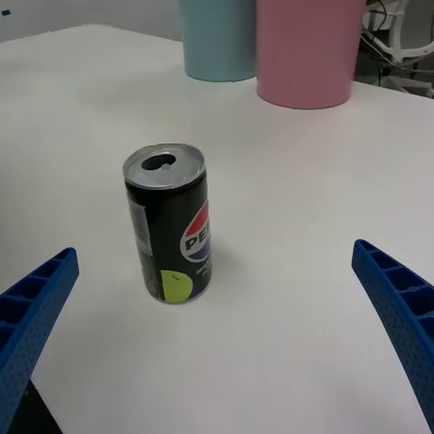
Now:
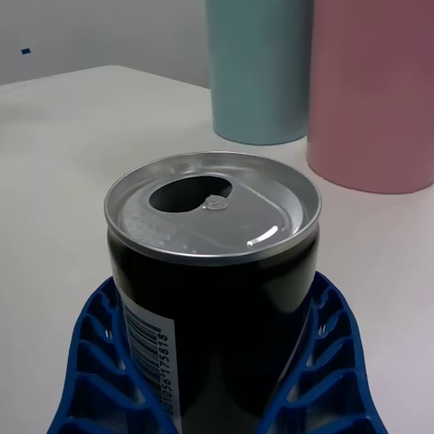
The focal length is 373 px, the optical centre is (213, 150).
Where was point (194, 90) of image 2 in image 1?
[169, 43]
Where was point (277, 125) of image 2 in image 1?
[235, 65]
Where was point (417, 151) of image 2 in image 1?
[329, 76]
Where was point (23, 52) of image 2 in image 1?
[3, 13]
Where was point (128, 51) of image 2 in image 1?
[104, 11]
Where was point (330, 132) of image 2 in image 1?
[270, 65]
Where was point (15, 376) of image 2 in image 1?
[67, 206]
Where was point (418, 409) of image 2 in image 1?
[300, 205]
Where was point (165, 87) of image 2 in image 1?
[143, 41]
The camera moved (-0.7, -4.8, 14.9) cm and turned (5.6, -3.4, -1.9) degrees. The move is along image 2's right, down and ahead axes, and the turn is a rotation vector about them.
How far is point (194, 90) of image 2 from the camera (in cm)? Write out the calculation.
In image 1: (169, 43)
Lens distortion: small
Corrected for the turn = (169, 43) rotated by (-5.6, 3.4, 1.9) degrees = (195, 81)
Parallax in y = 81 - 90 = -9 px, too small to triangulate
Estimated depth ≈ 78.4 cm
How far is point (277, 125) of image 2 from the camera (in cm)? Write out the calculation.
In image 1: (235, 65)
Lens distortion: small
Corrected for the turn = (235, 65) rotated by (-5.6, 3.4, 1.9) degrees = (259, 103)
Parallax in y = 103 - 125 = -22 px
Pixels from centre = 103 - 150 = -47 px
Depth = (focal length × move down - pixels from centre × move ahead) / parallax = (373 × (-4.8) - (-47) × 14.9) / (-22) = (-1790.4 - (-700.3)) / (-22) = -1090.1 / (-22) = 49.5 cm
